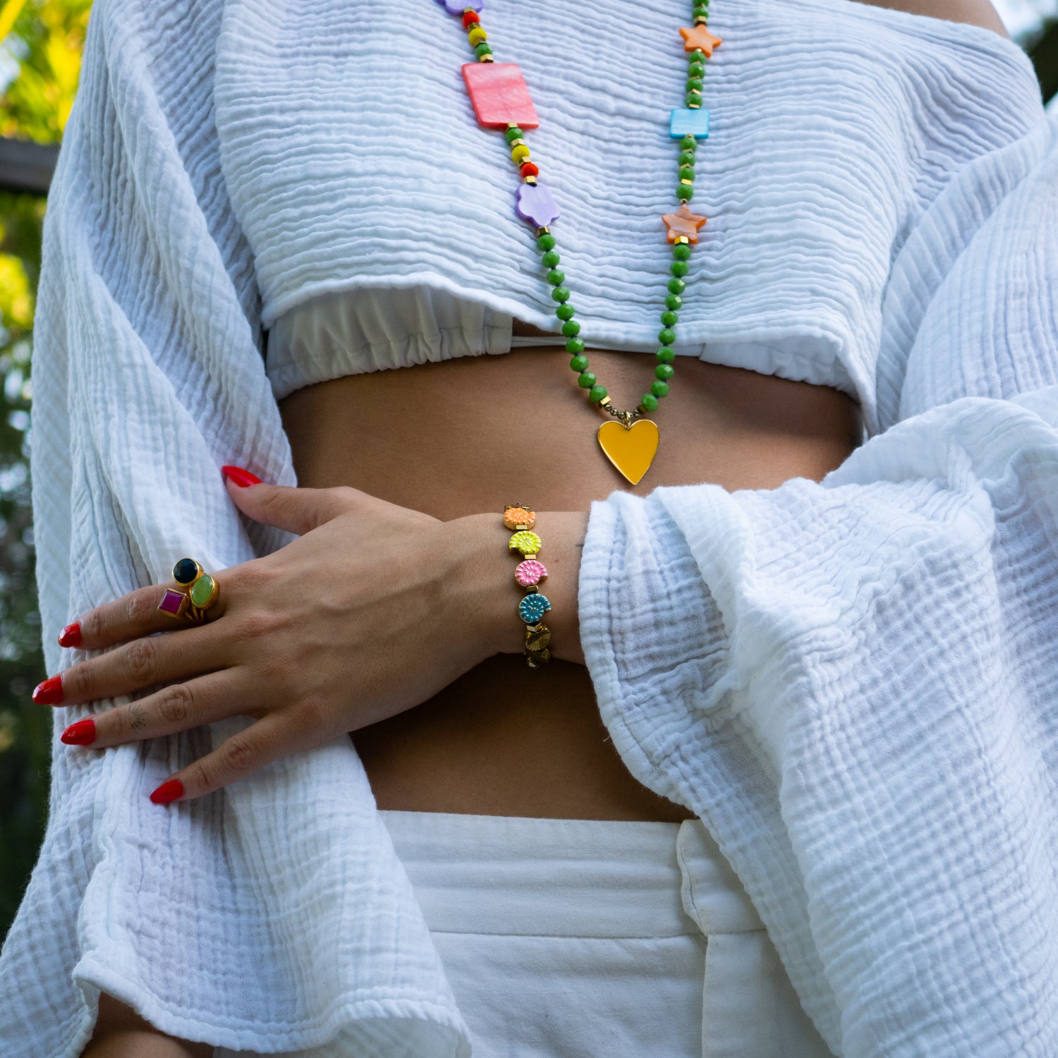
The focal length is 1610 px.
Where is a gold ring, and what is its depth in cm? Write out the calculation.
Position in the image: (190, 592)
Endpoints: (181, 619), (198, 563)
Span in the image = sqrt((198 - 181)^2 + (619 - 563)^2) = 59 px
True span: about 2.0 cm
Depth = focal length * true span / span in the image = 1610 * 2.0 / 59 = 54.6 cm
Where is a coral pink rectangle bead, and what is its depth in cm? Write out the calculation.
Position in the image: (499, 95)
Endpoints: (467, 63), (532, 128)
Span in the image = sqrt((532 - 467)^2 + (128 - 63)^2) = 92 px
True span: about 3.7 cm
Depth = focal length * true span / span in the image = 1610 * 3.7 / 92 = 64.8 cm
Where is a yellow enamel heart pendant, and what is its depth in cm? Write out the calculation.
Position in the image: (630, 446)
Endpoints: (611, 420), (647, 471)
Span in the image = sqrt((647 - 611)^2 + (471 - 420)^2) = 62 px
True span: about 2.3 cm
Depth = focal length * true span / span in the image = 1610 * 2.3 / 62 = 59.7 cm
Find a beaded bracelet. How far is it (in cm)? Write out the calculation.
Position in the image: (529, 582)
Endpoints: (518, 503), (539, 664)
Span in the image = sqrt((539 - 518)^2 + (664 - 503)^2) = 162 px
True span: about 5.5 cm
Depth = focal length * true span / span in the image = 1610 * 5.5 / 162 = 54.7 cm
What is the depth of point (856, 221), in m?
0.643
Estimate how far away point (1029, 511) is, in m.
0.531
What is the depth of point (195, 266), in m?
0.598
